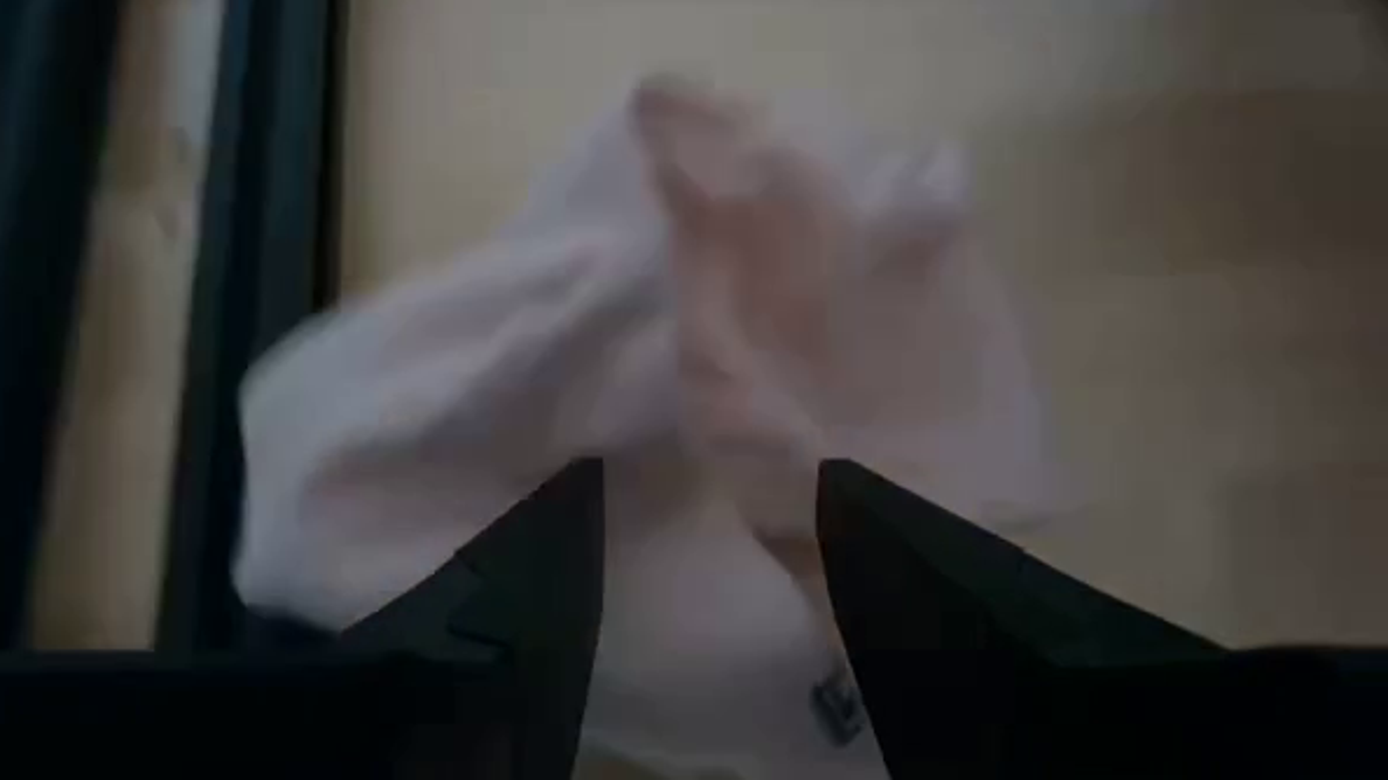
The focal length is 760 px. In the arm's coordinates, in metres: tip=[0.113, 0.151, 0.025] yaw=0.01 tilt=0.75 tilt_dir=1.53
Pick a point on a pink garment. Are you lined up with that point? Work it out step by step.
Pink garment: pixel (772, 286)
Where the gripper would land if lowered vertically: (708, 512)
Gap right in the picture ≈ 0.013 m
Gap up in the picture ≈ 0.043 m
Picture right, in the arm's axes = (cos(yaw), sin(yaw)) = (cos(0.01), sin(0.01)) = (1.000, 0.010)
Picture up, in the arm's axes = (-sin(yaw), cos(yaw)) = (-0.010, 1.000)
Move = gap right × picture right + gap up × picture up = 0.013 × (1.000, 0.010) + 0.043 × (-0.010, 1.000) = (0.013, 0.043) m
Target = tip + move = (0.113, 0.151) + (0.013, 0.043) = (0.126, 0.194) m
Length of the move = √(0.013² + 0.043²) = 0.045 m
Lined up (within 0.02 m)? 0.045 ≥ 0.02, so no
